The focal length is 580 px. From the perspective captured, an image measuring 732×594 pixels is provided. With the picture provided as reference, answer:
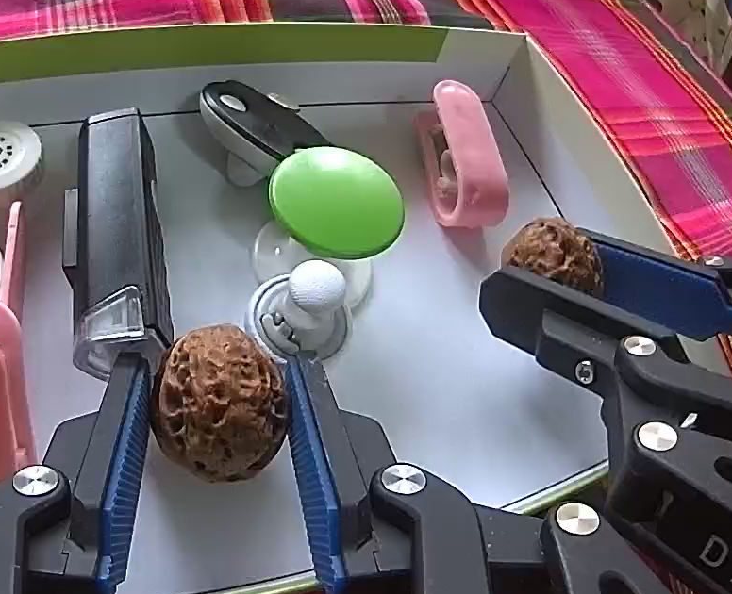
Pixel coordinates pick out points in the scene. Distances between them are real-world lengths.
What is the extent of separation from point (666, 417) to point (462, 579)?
0.05 meters

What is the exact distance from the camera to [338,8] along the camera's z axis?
0.753 feet

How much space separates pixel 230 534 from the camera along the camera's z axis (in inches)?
4.72

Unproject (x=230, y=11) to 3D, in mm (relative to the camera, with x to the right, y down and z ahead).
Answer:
(-51, -115, 210)

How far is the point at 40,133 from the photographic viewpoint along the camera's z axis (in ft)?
0.50

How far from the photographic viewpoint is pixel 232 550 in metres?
0.12

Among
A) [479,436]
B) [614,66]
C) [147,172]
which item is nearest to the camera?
[147,172]

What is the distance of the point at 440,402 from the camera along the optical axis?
15.3cm

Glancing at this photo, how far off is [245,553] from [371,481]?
2.00 inches

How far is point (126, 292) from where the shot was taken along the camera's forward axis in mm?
111

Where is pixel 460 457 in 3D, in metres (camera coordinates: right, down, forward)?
(0.026, 0.042, 0.147)

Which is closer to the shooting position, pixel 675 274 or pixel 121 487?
pixel 121 487

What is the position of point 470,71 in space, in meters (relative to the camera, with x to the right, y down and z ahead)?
(0.042, -0.082, 0.205)

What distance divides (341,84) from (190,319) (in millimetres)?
98

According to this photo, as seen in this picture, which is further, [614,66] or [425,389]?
[614,66]

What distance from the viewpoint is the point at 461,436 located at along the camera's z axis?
0.15m

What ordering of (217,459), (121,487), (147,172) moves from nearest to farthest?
(121,487) → (217,459) → (147,172)

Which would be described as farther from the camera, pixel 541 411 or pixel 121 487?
pixel 541 411

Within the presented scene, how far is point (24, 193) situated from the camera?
4.99 inches

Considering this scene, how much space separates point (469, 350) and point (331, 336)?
1.83 inches

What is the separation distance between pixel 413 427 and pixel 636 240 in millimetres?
94

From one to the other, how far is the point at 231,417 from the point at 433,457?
63 mm

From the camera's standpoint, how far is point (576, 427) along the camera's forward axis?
0.16 m
